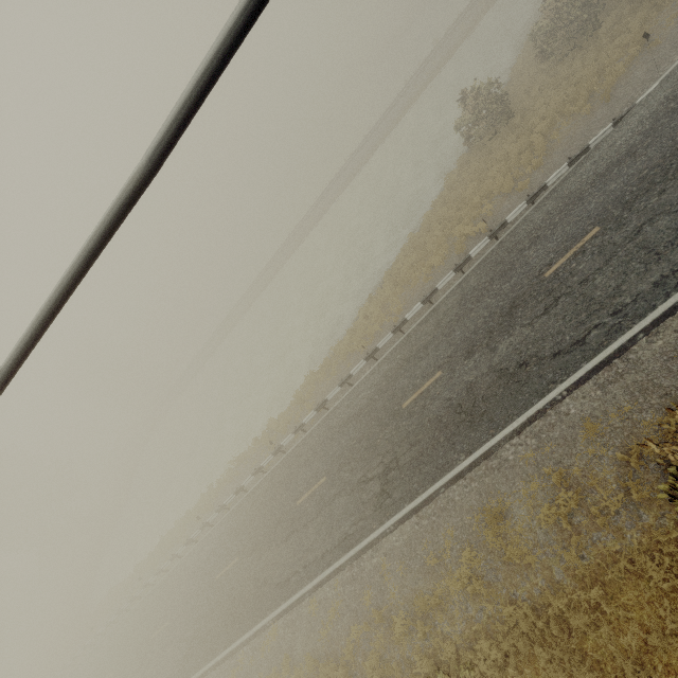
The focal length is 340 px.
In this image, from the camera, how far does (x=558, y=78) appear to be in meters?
18.1

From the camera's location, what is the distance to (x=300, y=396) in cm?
2136

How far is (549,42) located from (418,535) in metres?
24.6

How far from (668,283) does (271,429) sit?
69.7ft

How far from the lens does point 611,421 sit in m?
8.91

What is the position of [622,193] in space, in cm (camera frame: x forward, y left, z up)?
(1167, -976, 502)

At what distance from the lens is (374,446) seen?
14.6 metres

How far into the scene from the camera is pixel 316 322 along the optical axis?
27969 millimetres

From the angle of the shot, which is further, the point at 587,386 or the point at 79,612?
the point at 79,612

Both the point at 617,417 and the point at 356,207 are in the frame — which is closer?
the point at 617,417

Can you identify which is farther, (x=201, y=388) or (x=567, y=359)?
(x=201, y=388)

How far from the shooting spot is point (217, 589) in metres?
18.2

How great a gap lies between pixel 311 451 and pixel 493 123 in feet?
70.0

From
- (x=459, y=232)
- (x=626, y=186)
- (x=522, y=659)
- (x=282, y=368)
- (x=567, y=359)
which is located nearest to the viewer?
(x=522, y=659)

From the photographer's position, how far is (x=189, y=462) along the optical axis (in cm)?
3478

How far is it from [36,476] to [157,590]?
33.4 metres

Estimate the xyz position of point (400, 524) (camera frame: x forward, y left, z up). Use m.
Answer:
(12.06, -2.21, -6.62)

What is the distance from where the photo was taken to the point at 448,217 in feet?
63.8

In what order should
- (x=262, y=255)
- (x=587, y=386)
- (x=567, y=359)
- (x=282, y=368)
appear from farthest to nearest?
(x=262, y=255) → (x=282, y=368) → (x=567, y=359) → (x=587, y=386)

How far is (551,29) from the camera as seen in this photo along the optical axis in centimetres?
1788

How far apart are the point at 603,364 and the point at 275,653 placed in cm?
1595
